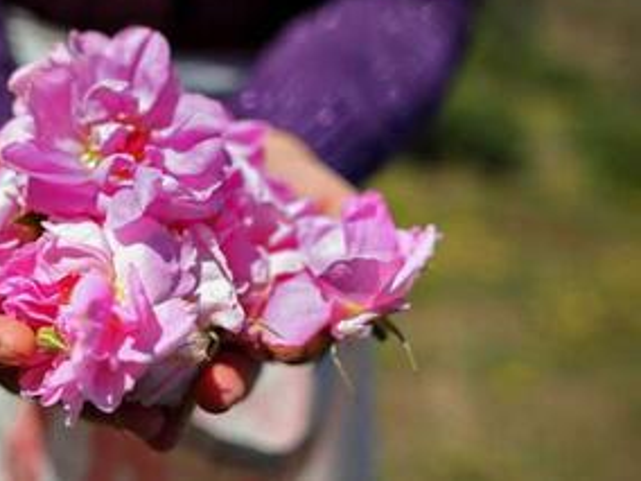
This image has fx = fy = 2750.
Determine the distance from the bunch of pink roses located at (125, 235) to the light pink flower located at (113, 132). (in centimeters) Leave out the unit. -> 4.2
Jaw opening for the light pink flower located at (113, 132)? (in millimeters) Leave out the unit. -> 70
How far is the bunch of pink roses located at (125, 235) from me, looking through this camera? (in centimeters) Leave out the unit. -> 83.9
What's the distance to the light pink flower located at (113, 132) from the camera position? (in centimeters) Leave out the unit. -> 86.5
